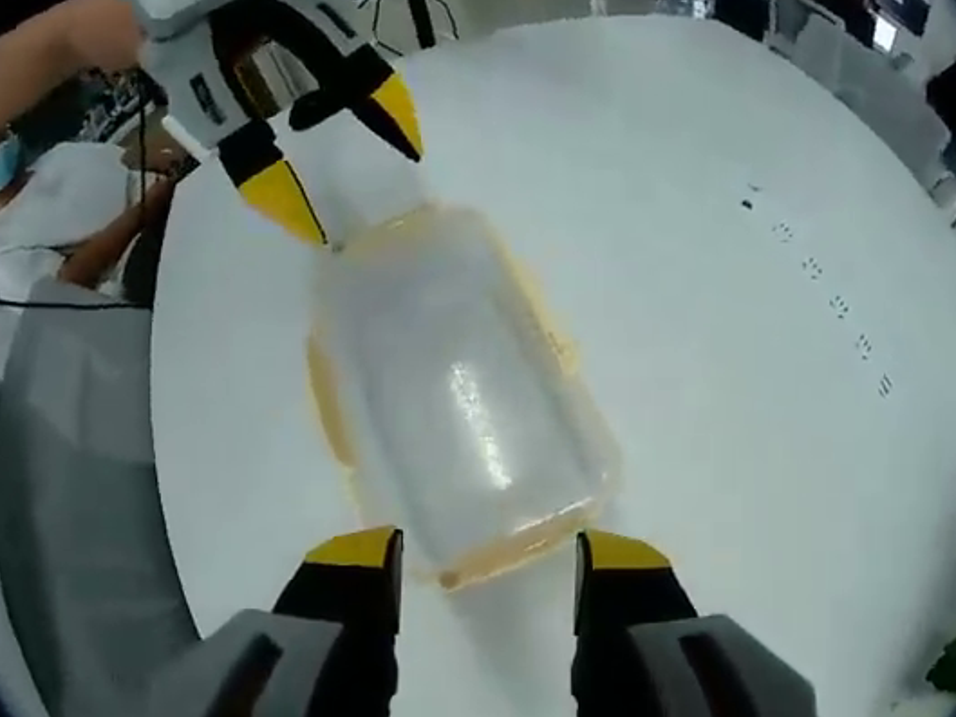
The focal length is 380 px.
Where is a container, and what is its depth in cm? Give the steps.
Location: (450, 401)
Edges: (340, 460), (553, 334)
Apparent span = √((553 − 340)² + (460 − 334)²) = 247 px
Physical span ≈ 16.1 cm
Distance from the camera = focal length × physical span / apparent span = 380 × 16.1 / 247 = 24.8 cm
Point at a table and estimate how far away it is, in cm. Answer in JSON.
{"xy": [750, 354], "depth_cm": 22.0}
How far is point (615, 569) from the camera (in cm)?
8.3
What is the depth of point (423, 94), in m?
0.391
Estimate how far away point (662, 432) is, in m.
0.211
